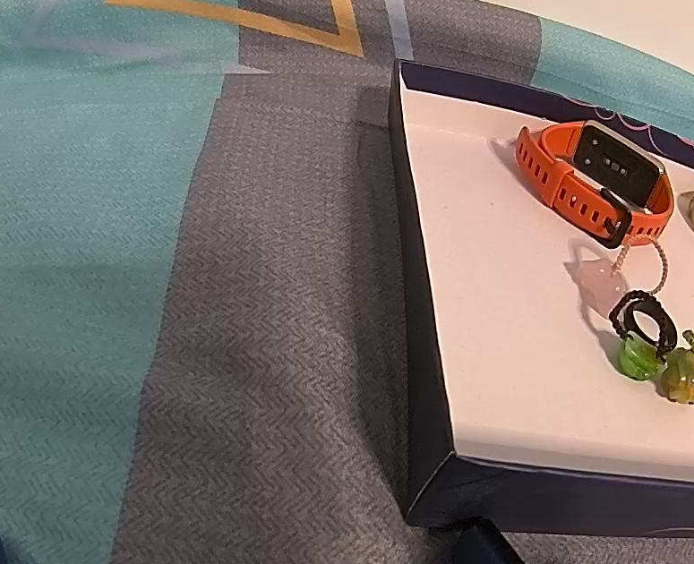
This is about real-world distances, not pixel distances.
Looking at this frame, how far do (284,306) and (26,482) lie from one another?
81mm

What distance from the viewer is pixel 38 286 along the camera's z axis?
145mm

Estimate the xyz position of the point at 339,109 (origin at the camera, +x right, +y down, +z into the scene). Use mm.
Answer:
(-1, -77, 239)

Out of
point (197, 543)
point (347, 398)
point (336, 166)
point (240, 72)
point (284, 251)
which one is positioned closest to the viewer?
point (197, 543)

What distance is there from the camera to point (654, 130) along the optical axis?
0.761 feet

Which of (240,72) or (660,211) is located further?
(240,72)

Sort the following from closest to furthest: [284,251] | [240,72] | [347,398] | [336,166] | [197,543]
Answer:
[197,543], [347,398], [284,251], [336,166], [240,72]

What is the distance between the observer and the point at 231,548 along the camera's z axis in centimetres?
10.1

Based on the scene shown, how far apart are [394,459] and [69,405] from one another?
7.9 centimetres

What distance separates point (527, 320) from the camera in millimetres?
161

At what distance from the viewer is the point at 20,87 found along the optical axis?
252mm

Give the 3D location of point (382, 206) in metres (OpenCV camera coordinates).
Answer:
(0.013, -0.026, 0.190)

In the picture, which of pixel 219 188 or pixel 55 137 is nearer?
pixel 219 188

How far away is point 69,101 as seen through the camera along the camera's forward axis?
0.24 metres

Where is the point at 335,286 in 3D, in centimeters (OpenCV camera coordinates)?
(-0.3, 0.1, 15.8)

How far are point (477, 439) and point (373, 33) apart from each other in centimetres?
23.3

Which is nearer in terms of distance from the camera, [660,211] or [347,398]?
[347,398]

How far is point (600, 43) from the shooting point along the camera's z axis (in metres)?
0.29

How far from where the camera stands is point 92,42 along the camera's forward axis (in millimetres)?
271

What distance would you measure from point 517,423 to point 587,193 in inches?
3.97

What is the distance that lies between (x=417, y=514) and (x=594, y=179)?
0.18 m

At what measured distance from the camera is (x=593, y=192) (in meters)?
0.19

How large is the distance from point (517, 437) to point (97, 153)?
18.1cm
